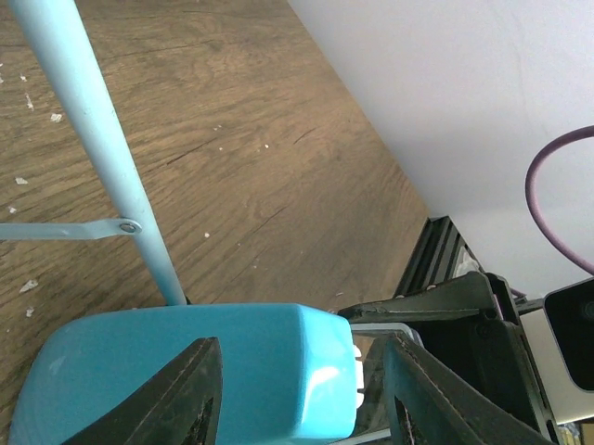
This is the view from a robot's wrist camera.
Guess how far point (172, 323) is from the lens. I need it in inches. Approximately 5.9 in
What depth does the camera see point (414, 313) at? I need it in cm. Approximately 15.9 cm
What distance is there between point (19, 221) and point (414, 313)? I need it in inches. Approximately 10.2 in
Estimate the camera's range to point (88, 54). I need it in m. Approximately 0.093 m
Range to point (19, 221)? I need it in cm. Approximately 24.3 cm
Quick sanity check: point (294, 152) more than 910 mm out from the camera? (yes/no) No
